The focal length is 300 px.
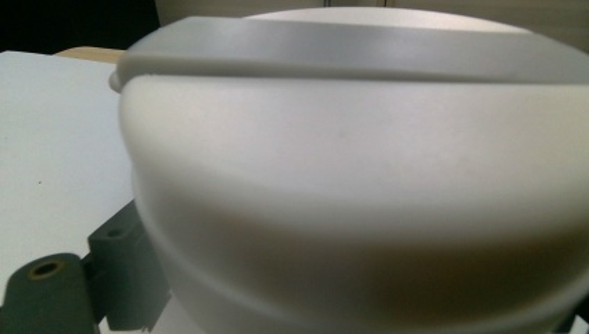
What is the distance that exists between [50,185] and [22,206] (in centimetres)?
1.9

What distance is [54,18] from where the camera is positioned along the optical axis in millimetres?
811

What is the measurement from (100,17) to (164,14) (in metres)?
0.40

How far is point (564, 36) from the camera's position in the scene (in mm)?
1096

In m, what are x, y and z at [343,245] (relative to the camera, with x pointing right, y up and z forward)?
(0.008, -0.012, 0.045)

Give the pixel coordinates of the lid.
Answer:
[347, 173]

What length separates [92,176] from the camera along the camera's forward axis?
204 millimetres

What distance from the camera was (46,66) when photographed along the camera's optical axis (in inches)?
14.29

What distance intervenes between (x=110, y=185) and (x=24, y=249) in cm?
5.4

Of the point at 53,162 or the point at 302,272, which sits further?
the point at 53,162

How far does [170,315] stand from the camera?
123mm

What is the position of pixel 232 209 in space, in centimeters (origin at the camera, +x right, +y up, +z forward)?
(-1.0, -0.7, 4.9)

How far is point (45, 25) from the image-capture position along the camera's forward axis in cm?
79.5

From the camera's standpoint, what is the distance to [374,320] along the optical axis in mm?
48

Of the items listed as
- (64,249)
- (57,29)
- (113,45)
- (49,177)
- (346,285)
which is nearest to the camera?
(346,285)

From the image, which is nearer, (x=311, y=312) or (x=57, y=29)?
(x=311, y=312)

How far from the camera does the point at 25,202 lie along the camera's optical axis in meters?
0.19
